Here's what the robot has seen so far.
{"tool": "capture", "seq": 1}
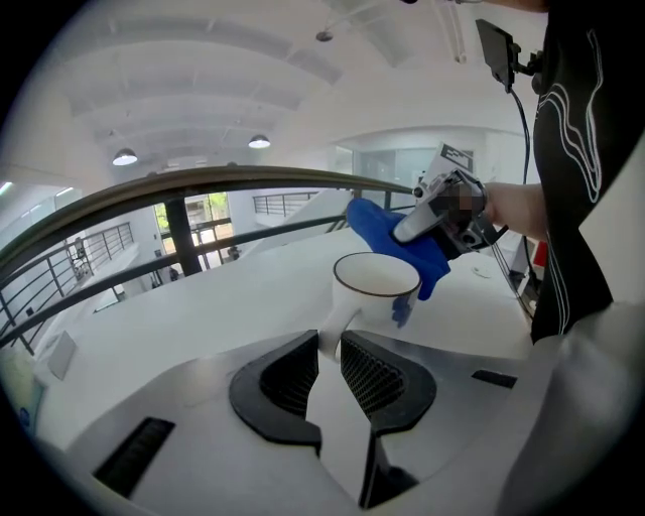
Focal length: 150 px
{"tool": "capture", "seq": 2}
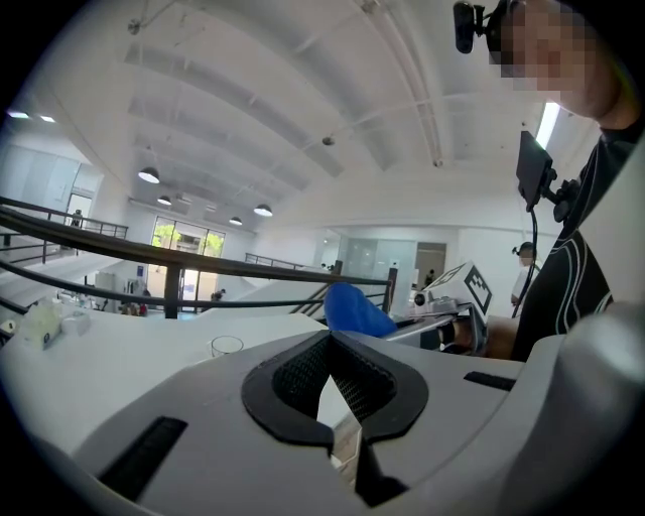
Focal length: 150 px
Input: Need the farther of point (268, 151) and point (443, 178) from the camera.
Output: point (268, 151)
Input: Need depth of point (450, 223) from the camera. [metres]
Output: 2.30
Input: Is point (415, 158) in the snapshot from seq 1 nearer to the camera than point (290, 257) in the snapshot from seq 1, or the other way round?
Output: point (290, 257) in the snapshot from seq 1
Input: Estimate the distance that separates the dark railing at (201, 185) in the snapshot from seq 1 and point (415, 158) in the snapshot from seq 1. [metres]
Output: 4.94
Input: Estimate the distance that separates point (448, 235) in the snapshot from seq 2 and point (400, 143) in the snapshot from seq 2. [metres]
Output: 2.75
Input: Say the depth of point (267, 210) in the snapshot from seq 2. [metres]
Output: 4.08
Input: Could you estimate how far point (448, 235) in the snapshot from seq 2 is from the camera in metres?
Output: 3.52
